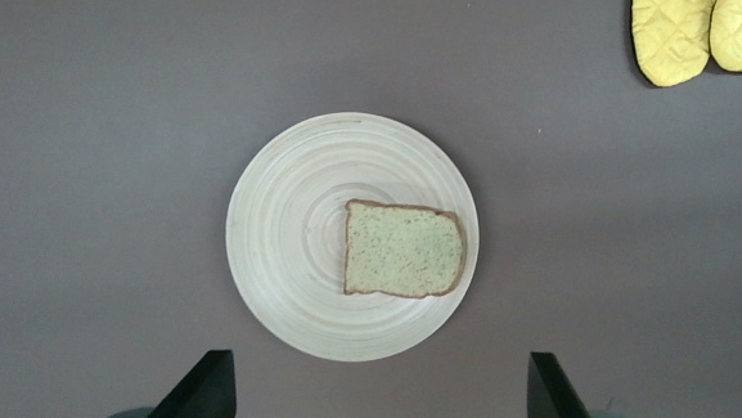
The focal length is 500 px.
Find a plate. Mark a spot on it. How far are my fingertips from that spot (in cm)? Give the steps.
Where the fingertips would meet: pixel (381, 381), depth ≈ 16.4 cm
Plate: pixel (336, 158), depth ≈ 59.9 cm
Ahead = object depth − fingertip depth = 59.9 − 16.4 = 43.5 cm
Right of the fingertips ≈ -8.2 cm
Down from the fingertips ≈ -10.4 cm
Total distance = √(ahead² + right² + down²) = √(43.5² + (-8.2)² + (-10.4)²) = 45.5 cm
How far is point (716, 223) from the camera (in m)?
0.65
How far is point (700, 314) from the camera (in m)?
0.66
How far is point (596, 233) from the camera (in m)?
0.64
